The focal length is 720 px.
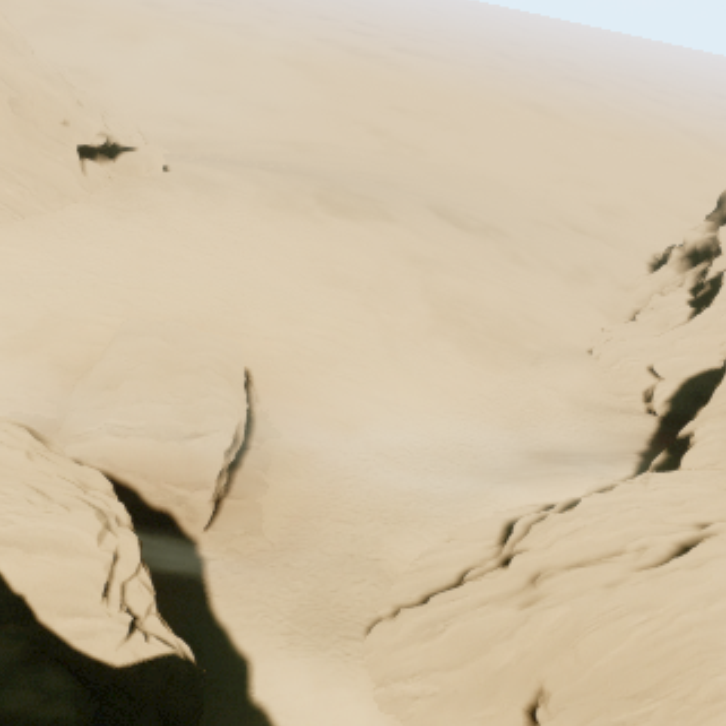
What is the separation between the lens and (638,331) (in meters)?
60.3

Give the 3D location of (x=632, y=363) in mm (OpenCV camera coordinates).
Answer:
(19756, 267, 53519)

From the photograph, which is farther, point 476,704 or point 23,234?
point 23,234

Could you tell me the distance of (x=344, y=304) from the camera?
48843 mm

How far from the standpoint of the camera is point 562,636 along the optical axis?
24.1 metres

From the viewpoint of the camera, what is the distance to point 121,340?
35.0m

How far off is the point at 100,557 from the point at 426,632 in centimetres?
1371

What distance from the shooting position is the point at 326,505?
35.9m

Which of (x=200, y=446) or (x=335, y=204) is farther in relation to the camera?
(x=335, y=204)

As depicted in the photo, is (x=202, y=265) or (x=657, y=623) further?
(x=202, y=265)

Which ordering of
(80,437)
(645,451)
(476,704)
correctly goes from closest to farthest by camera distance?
(476,704) < (80,437) < (645,451)

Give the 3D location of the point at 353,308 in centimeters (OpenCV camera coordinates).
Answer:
(-62, -330, 4886)

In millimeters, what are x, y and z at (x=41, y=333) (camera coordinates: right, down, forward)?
(-17098, -1330, 39295)

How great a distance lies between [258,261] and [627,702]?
118 ft

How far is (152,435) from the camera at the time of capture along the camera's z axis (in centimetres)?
3208

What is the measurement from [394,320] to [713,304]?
2576 cm

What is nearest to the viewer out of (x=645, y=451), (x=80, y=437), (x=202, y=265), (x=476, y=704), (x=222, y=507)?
(x=476, y=704)

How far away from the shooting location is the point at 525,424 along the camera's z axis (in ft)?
150

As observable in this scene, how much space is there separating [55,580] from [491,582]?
1729cm

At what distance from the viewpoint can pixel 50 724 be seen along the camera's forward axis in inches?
602

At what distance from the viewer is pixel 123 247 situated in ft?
151

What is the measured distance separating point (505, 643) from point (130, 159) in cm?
4440

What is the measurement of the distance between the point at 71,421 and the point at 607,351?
39360 mm
